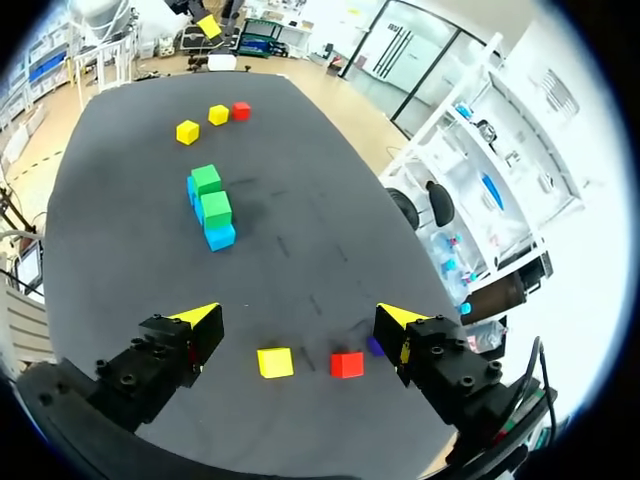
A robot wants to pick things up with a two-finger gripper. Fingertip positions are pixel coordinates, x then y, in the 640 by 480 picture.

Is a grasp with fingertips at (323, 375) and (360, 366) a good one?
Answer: Yes

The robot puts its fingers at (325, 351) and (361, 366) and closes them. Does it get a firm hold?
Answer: Yes

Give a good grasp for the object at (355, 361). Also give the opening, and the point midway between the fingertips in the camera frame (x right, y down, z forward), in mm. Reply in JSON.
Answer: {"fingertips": [[313, 379], [362, 342]], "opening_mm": 84, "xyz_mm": [42, 160, 228]}

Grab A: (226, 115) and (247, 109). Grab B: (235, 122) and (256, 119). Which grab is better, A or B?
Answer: A

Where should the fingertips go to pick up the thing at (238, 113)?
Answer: [[226, 112], [253, 116]]

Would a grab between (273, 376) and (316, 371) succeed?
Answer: No

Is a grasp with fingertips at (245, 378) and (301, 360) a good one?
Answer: Yes

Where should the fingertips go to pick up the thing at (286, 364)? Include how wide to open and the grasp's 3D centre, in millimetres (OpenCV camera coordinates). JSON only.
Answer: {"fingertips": [[249, 363], [293, 358]], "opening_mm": 52, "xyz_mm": [-38, 142, 201]}

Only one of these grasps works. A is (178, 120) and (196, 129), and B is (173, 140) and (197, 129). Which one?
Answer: B

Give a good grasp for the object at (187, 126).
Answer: [[180, 145], [201, 131]]

